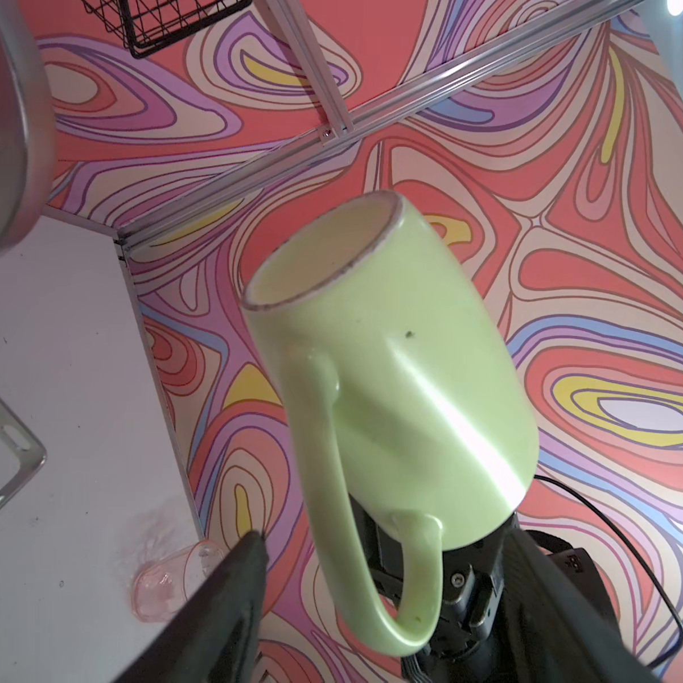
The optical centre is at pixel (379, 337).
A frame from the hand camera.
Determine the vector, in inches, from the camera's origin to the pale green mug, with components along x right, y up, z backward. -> (-0.1, 0.0, -3.8)
